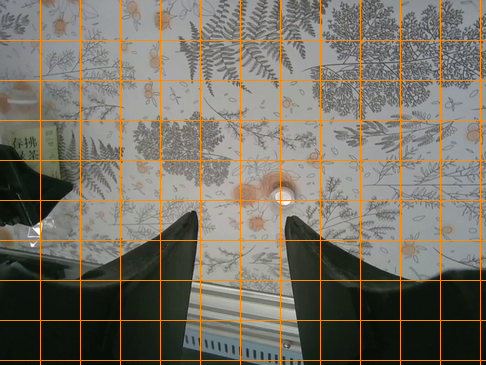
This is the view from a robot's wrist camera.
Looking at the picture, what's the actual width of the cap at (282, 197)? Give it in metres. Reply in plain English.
Edge to edge, the cap at (282, 197) spans 0.029 metres.
